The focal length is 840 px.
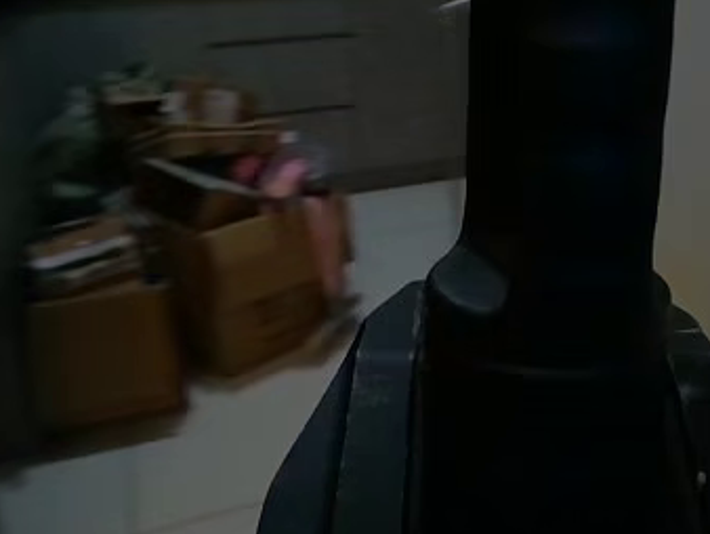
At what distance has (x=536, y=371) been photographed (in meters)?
0.075

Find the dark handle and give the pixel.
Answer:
(572, 17)

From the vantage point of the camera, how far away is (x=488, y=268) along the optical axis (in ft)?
0.255

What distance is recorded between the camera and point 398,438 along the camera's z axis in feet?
0.247

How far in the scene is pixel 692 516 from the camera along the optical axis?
2.71 inches

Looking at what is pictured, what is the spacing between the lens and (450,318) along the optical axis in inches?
3.05

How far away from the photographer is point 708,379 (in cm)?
7.9

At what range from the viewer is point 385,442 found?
0.246ft
